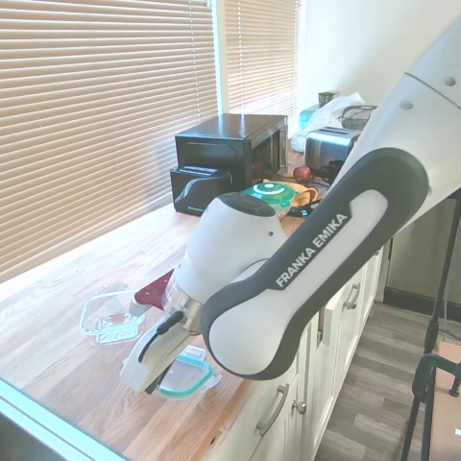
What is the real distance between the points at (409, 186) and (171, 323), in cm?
30.2
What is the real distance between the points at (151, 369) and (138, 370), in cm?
1.6
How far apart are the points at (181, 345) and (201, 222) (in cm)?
18.0
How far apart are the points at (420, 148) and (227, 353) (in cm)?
24.3
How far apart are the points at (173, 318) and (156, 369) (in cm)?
6.6
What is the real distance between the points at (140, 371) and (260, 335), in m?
0.187
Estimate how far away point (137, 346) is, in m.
0.446
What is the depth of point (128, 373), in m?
0.456
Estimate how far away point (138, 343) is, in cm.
44.6
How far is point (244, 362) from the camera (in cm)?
34.8
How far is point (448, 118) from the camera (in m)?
0.299
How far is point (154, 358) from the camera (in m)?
0.440
